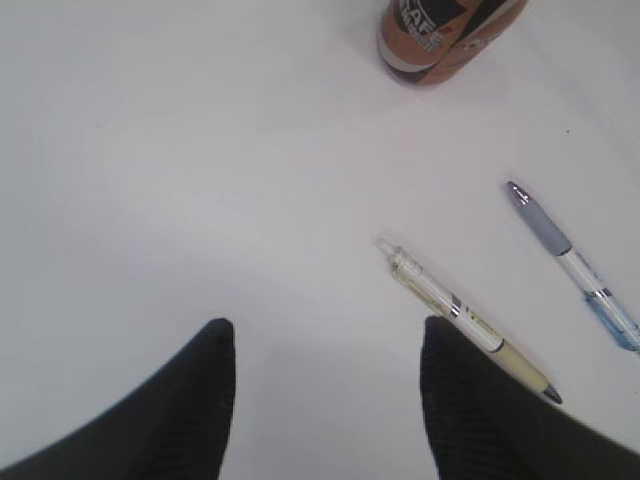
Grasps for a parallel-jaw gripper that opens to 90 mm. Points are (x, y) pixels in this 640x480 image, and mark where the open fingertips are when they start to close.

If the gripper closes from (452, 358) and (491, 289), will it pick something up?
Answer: Yes

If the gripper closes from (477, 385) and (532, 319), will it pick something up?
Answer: Yes

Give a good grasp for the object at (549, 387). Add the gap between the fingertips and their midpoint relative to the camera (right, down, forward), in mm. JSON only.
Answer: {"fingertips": [[460, 347], [490, 305]], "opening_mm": 32, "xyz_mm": [94, 62, 299]}

